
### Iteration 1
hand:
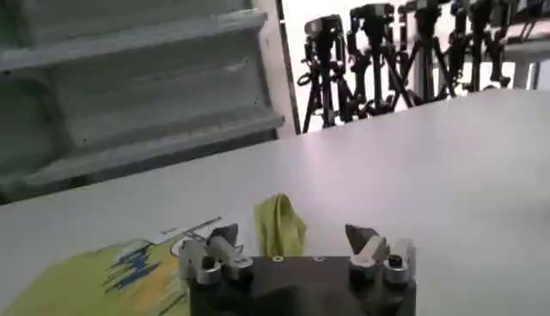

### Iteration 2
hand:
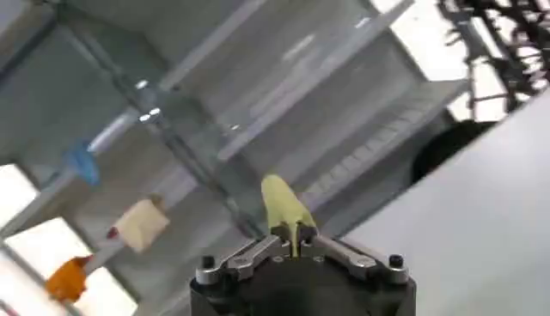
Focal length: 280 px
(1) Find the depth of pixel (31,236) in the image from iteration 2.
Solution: 140.7 cm.

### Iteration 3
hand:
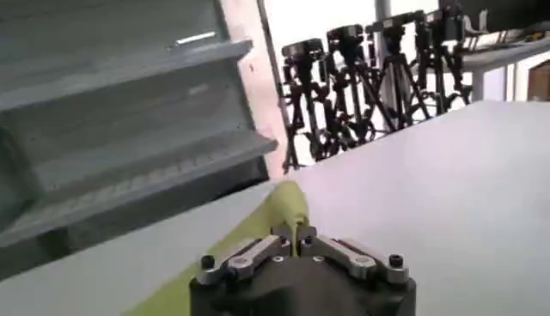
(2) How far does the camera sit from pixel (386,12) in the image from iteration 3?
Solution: 189.5 cm.
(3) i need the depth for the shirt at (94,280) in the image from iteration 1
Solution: 26.7 cm.
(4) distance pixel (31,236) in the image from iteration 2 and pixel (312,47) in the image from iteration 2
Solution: 166.5 cm.
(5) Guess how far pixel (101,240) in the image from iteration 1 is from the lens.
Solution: 34.0 cm.
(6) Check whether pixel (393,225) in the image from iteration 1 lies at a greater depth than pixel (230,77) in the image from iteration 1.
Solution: No.
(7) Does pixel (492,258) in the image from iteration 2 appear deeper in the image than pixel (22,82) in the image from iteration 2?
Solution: No.
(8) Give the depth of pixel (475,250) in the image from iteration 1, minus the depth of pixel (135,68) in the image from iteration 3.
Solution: -63.3 cm.
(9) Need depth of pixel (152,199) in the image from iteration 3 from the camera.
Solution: 122.4 cm.
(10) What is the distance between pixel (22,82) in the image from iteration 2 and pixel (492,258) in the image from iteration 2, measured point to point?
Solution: 180.8 cm.
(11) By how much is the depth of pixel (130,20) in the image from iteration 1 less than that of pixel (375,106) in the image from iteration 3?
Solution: 33.2 cm.
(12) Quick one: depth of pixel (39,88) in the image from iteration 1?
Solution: 111.7 cm.
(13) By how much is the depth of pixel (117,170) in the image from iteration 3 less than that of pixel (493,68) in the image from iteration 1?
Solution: 20.8 cm.
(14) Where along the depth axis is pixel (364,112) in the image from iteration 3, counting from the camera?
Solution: 153.2 cm.
